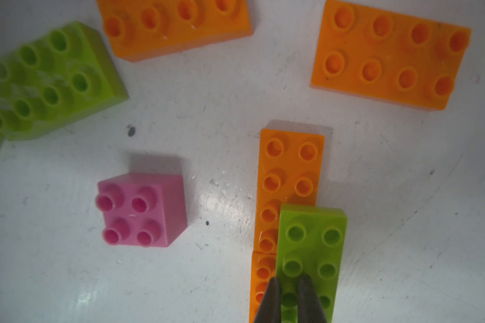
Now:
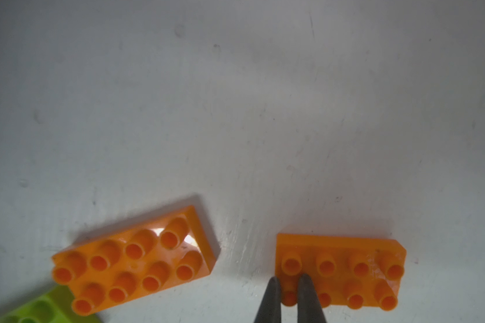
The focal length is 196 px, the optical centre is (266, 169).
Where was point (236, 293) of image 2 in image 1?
[275, 81]
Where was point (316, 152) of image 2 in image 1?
out of view
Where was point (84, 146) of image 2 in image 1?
out of view
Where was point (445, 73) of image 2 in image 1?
out of view
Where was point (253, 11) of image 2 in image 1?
out of view
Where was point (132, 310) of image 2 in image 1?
[164, 82]
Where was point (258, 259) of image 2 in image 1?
[307, 38]
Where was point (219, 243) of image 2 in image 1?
[268, 7]
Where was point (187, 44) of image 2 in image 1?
out of view
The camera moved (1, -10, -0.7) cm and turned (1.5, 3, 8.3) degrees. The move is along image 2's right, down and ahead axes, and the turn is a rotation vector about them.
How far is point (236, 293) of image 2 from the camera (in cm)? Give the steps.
Match in image 1: (275, 81)
Lens distortion: small, but non-square pixels can throw off triangulation
Estimated depth ≈ 10.5 cm
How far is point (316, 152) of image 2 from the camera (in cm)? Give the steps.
Match in image 1: out of view, so can't triangulate
Estimated depth ≈ 9.2 cm
